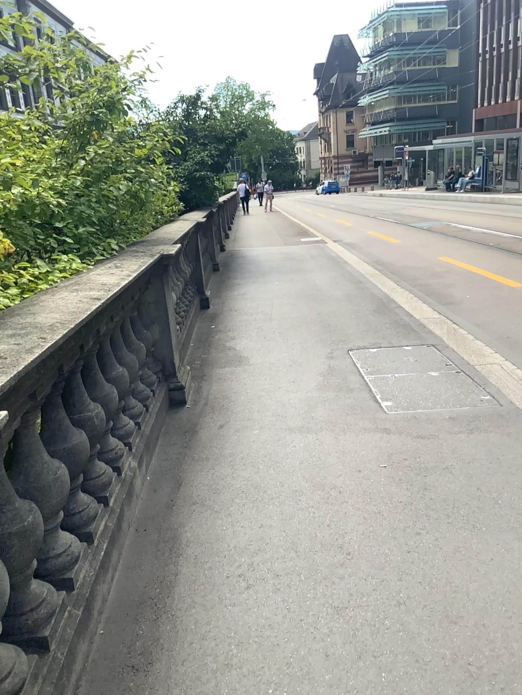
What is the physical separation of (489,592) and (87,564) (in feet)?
4.53

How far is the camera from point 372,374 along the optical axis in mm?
4074

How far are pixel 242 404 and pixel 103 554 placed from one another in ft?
5.77

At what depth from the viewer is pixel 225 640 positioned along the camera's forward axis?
1849 millimetres

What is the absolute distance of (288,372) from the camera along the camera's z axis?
425cm

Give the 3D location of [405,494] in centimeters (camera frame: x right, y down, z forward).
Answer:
(66, 70, 265)

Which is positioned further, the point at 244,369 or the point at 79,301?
the point at 244,369

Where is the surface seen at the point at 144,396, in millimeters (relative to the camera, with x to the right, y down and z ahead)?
(-679, 332, 3408)

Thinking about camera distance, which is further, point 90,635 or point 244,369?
point 244,369

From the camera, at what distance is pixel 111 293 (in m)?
2.10

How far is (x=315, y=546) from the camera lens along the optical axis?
7.60 ft

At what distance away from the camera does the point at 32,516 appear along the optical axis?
1.50m

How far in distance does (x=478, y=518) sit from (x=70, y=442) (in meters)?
1.67

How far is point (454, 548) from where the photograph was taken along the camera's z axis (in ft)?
7.38

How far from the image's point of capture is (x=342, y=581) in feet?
6.91

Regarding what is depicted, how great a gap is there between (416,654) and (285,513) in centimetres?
89

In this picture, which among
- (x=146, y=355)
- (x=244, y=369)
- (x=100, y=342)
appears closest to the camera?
(x=100, y=342)

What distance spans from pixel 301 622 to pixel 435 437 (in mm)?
1506

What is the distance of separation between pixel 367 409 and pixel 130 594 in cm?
190

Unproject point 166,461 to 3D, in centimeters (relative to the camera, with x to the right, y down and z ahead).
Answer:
(-50, 65, 311)

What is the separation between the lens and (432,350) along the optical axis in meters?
4.63

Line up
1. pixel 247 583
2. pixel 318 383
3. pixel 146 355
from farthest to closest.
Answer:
pixel 318 383
pixel 146 355
pixel 247 583
